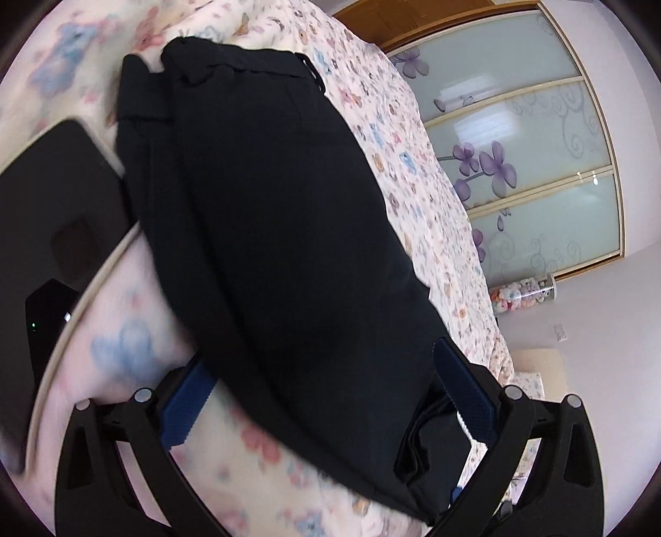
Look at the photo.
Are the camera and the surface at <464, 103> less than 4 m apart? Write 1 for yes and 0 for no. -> 1
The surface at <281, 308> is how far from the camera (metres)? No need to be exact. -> 0.12 m.
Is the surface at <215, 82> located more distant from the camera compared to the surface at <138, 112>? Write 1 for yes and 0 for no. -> 1
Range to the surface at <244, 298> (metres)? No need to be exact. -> Estimated at 0.10 m.
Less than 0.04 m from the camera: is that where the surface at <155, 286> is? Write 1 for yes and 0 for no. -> 0
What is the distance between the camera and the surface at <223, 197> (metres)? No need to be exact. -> It's roughly 0.10 m from the lens.
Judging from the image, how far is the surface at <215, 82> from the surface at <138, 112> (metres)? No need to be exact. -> About 0.04 m apart.
